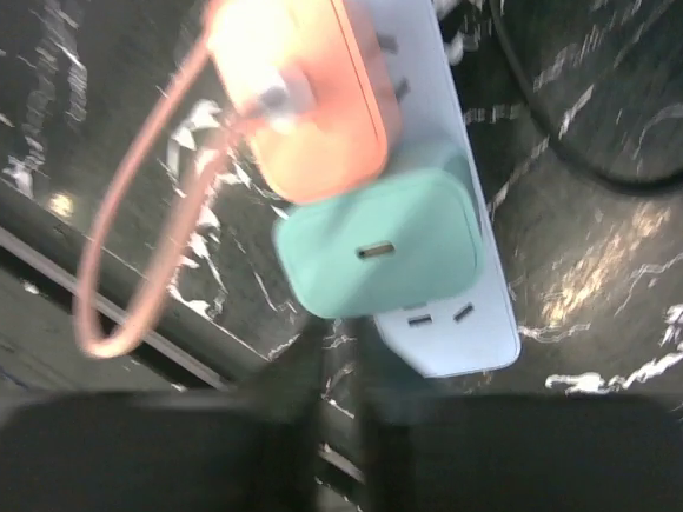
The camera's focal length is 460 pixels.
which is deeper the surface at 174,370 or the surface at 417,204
surface at 174,370
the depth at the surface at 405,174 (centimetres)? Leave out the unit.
9.1
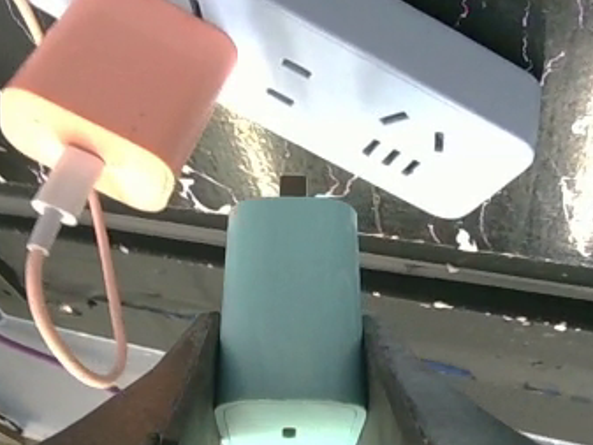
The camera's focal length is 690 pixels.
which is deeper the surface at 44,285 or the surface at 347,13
surface at 44,285
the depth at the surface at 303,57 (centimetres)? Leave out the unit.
17.3
